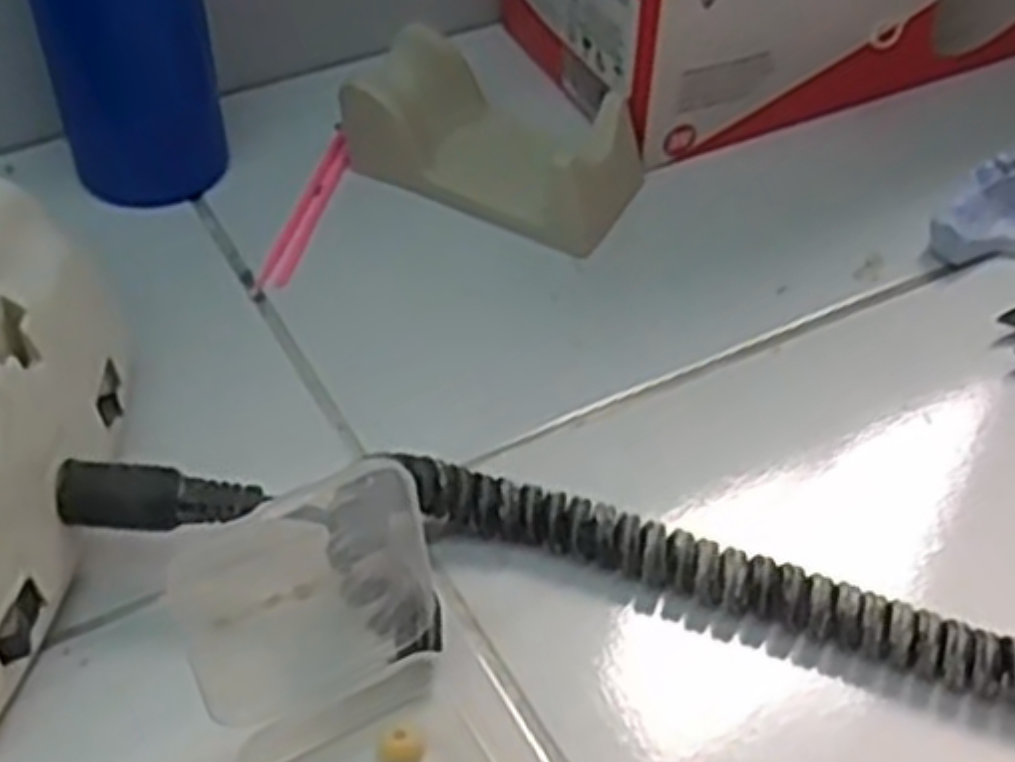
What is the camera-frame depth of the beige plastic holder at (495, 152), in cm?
43.7
